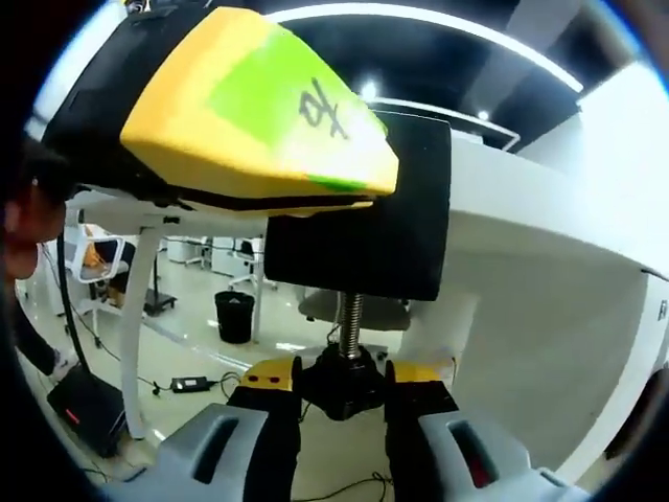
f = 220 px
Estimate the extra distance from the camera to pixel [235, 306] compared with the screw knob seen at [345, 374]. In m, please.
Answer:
Estimated 1.107 m.
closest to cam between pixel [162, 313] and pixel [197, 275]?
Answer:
Going with pixel [162, 313].
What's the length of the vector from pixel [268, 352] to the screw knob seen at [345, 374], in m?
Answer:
My estimate is 1.283 m.
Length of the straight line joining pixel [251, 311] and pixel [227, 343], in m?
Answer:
I get 0.268 m.
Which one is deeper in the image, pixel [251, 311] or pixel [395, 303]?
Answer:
Pixel [251, 311] is further away.
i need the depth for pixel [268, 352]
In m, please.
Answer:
Estimated at 1.154 m.
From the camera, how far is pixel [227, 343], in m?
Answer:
1.139 m or so.
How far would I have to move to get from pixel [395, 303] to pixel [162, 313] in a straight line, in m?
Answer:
Roughly 1.697 m.
